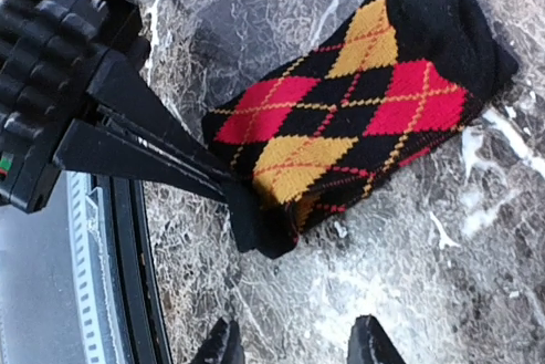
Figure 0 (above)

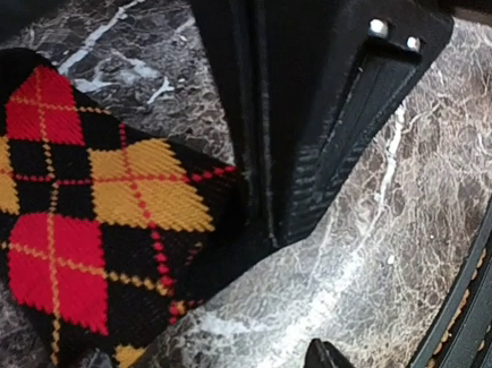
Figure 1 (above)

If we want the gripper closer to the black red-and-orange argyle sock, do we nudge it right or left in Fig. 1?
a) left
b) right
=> a
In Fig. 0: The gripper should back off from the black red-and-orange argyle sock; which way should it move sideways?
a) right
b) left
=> b
